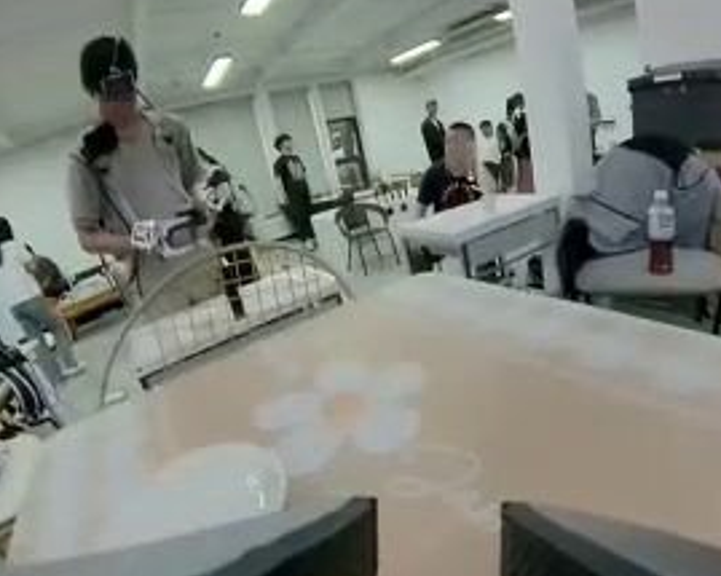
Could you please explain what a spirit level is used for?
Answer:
A spirit level is used to check whether a surface is perfectly horizontal or vertical.
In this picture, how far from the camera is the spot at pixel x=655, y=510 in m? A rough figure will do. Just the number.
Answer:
0.2
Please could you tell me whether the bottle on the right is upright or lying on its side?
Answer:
The bottle is upright.
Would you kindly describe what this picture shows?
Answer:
A gripper's fingers reach over a flower-patterned tabletop in a bright white room, where several people stand or sit among chairs and tables.
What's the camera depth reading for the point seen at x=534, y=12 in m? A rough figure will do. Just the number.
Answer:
1.6
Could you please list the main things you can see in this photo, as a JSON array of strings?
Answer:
["people", "tabletop with a flower design", "chairs", "white table", "bottle", "column", "ceiling lights", "gripper fingers", "grey cloth"]
